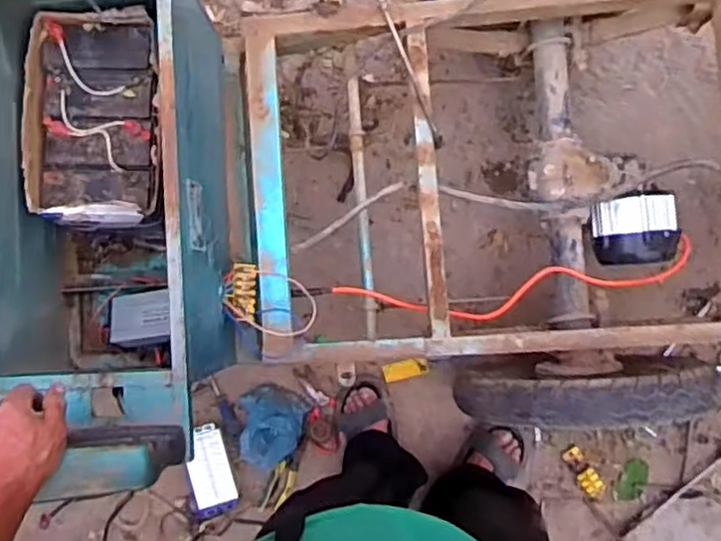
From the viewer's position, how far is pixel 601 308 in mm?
1244

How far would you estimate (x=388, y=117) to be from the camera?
150.6cm

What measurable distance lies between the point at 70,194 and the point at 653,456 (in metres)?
1.25

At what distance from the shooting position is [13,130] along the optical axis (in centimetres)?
103.0

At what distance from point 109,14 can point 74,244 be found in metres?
0.41

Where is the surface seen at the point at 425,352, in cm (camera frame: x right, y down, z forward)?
(10.5, 13.4, 113.2)

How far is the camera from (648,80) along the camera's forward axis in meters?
1.48

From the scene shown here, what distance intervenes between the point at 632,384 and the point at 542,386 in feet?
0.42

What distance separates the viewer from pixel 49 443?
68.5 cm

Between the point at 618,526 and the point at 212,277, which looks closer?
the point at 212,277

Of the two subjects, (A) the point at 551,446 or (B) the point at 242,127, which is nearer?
(B) the point at 242,127

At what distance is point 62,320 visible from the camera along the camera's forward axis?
1.20 meters

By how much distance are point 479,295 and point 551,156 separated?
349 mm

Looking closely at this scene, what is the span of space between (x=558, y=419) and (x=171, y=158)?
27.11 inches

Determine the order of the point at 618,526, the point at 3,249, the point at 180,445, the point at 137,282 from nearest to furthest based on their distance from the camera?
the point at 180,445
the point at 3,249
the point at 137,282
the point at 618,526

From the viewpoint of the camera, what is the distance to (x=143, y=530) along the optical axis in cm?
148.5

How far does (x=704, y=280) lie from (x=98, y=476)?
4.110ft

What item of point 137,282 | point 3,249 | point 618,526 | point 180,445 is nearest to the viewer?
point 180,445

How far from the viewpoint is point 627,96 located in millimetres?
1491

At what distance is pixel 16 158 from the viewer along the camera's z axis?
1.04 metres

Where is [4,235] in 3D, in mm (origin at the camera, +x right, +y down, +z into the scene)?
(-532, -53, 993)

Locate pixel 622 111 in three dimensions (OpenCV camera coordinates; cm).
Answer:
(55.2, -33.6, 149.9)
